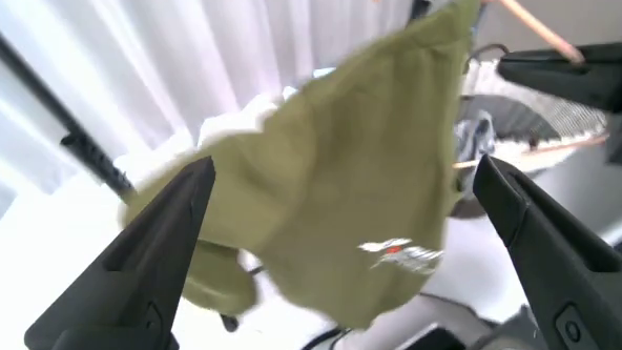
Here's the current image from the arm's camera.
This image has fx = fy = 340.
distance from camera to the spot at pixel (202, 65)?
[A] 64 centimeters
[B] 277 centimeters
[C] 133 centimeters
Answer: [C]
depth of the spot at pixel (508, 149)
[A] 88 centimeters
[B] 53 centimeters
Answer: [A]
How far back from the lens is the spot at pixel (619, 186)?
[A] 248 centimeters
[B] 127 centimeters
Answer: [B]
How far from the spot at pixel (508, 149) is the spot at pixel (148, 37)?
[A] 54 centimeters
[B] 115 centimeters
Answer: [B]
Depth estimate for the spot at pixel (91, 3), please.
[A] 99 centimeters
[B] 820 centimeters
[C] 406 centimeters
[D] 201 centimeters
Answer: [A]
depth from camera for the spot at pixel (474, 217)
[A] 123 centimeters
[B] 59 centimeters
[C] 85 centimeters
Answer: [A]
